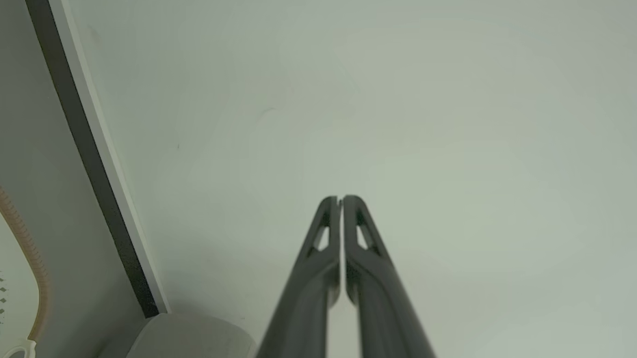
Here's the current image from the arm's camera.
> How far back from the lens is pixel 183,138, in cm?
~62.9 cm
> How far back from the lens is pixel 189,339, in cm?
~67.3 cm
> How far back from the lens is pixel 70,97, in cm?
~59.3 cm
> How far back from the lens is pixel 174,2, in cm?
~52.0 cm
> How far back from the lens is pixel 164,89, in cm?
~58.7 cm
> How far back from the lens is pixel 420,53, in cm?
~53.6 cm
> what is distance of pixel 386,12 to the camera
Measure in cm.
~51.1 cm
